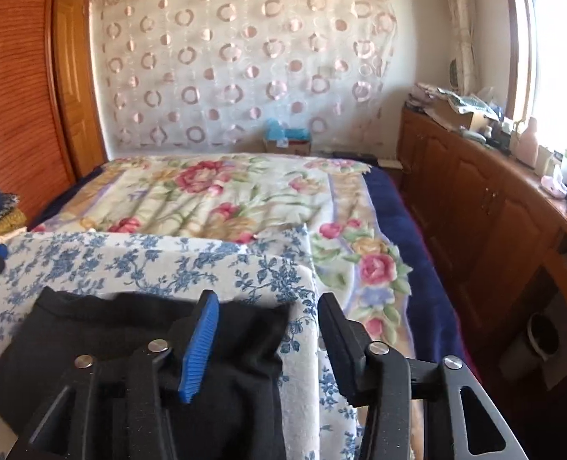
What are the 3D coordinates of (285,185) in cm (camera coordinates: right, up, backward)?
(0.8, 17.2, -100.3)

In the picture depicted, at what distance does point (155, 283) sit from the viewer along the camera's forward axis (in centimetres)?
24.3

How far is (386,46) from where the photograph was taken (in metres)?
1.379

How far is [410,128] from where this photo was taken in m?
1.577

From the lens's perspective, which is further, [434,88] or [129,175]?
[434,88]

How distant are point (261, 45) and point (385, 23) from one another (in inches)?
35.62

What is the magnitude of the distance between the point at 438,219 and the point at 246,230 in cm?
115.4

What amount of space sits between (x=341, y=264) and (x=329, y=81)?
1.462m

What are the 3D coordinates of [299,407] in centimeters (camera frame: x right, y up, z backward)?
(1.3, -12.5, -15.2)

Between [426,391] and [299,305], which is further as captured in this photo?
[299,305]

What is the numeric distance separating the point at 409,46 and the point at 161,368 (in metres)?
2.126

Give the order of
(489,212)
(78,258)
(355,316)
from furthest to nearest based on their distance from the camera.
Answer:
(489,212) → (355,316) → (78,258)

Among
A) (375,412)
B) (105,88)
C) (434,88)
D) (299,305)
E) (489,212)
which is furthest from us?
(105,88)

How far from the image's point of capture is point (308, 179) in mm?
1052

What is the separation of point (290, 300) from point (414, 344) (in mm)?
377

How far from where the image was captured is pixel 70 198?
82.8cm

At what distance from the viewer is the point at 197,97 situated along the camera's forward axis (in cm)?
166.2

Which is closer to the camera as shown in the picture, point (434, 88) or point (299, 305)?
point (299, 305)

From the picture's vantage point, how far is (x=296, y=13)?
129.7 cm

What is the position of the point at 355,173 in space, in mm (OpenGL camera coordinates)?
(328, 258, -1135)

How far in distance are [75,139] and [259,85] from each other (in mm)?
1494

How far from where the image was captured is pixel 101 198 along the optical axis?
0.867m

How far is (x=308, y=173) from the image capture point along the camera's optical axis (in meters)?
1.104
